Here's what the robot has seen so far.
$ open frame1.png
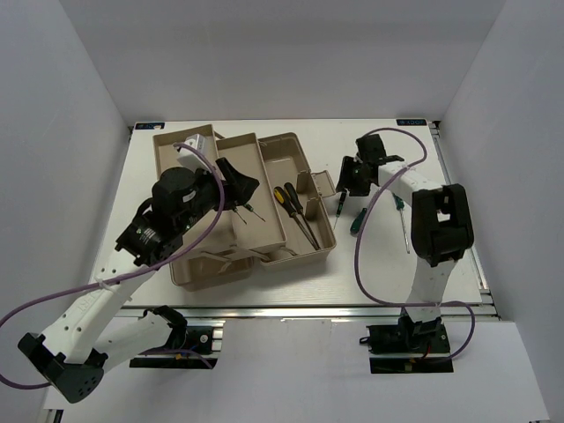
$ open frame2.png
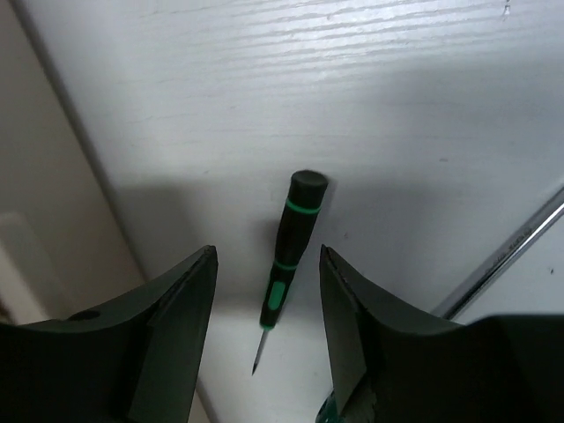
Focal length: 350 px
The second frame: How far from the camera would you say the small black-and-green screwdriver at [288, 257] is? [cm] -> 17.1 cm
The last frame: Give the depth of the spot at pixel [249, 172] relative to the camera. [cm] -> 17.4 cm
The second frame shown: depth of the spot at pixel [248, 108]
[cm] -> 16.2 cm
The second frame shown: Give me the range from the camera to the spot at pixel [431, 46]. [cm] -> 13.0 cm
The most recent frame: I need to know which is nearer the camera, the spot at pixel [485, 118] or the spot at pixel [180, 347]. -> the spot at pixel [180, 347]
